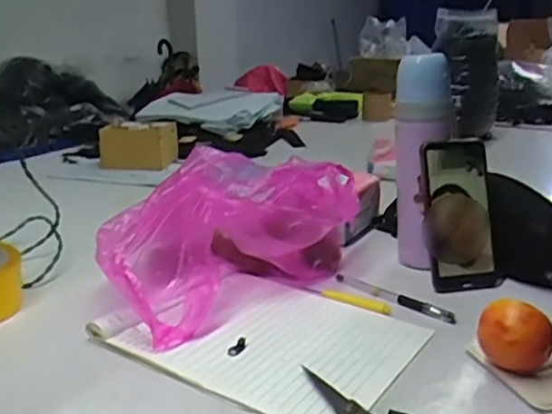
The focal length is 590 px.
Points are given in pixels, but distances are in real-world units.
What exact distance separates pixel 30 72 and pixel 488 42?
1901mm

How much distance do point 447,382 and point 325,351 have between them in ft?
0.356

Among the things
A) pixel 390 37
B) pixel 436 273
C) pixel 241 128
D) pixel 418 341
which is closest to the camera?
pixel 418 341

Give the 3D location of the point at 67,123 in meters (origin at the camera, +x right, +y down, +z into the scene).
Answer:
(-0.865, -0.345, 2.477)

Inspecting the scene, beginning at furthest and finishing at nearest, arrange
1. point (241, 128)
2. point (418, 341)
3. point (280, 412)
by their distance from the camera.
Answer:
point (241, 128) > point (418, 341) > point (280, 412)

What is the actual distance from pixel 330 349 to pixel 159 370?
0.504 feet

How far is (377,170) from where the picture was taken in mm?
1103

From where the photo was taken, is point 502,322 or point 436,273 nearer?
point 502,322

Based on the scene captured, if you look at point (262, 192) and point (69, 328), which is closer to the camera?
point (69, 328)

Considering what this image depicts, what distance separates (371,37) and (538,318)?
5.883ft

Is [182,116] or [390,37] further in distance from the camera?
[390,37]

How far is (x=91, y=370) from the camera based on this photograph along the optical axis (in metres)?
0.526

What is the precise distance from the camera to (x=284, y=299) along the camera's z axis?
0.633m

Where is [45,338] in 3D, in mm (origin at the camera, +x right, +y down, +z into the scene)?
(-222, 127, 577)

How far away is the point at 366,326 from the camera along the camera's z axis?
1.886 ft

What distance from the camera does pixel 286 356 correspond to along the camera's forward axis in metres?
0.529

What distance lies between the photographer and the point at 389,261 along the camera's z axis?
2.441 ft

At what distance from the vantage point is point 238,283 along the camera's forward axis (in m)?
0.675

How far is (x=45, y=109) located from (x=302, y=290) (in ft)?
7.059

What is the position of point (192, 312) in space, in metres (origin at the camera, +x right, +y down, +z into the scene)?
(-0.077, 0.098, 0.552)

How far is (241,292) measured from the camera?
0.655m

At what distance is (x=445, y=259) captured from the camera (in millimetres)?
634

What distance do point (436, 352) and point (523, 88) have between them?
1.782m
